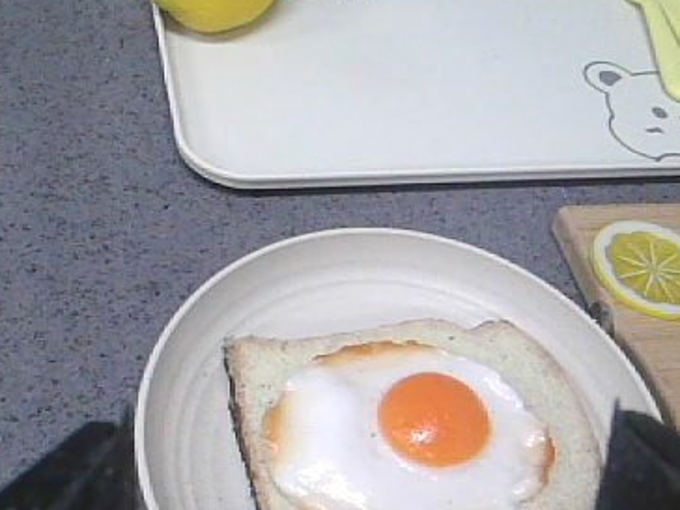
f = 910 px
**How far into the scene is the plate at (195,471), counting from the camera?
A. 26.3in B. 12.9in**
B.

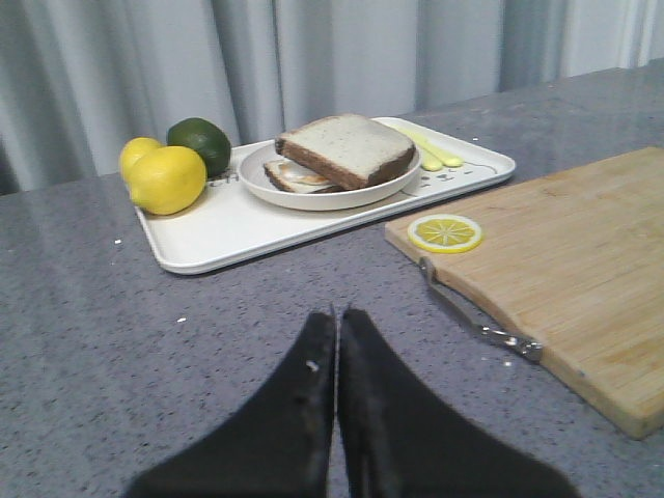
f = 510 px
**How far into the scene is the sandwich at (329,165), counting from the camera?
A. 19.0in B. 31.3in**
A.

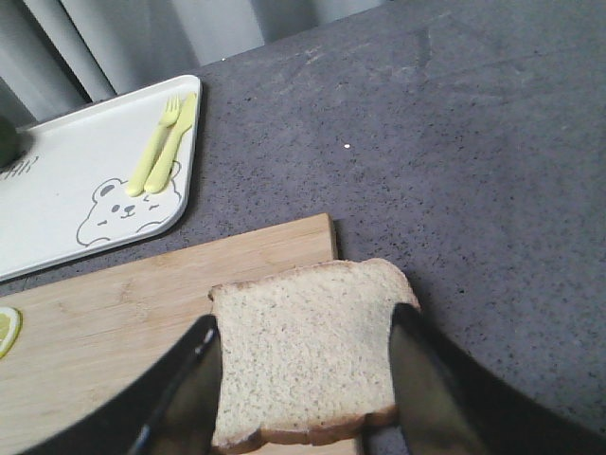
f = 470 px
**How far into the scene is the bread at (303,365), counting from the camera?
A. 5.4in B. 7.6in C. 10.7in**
C.

